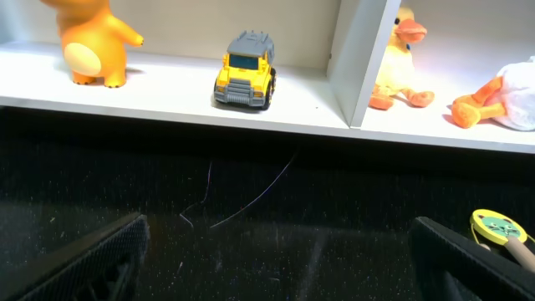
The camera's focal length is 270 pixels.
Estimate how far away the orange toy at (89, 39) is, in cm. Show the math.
True size ≈ 7.4 cm
Edges: (63, 50), (126, 25)
Size in the image = sqrt((126 - 63)^2 + (50 - 25)^2) = 68 px
Distance = focal length * true size / size in the image = 270 * 7.4 / 68 = 29.4 cm
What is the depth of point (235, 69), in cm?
29.0
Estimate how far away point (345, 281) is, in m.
0.249
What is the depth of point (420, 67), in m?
0.398
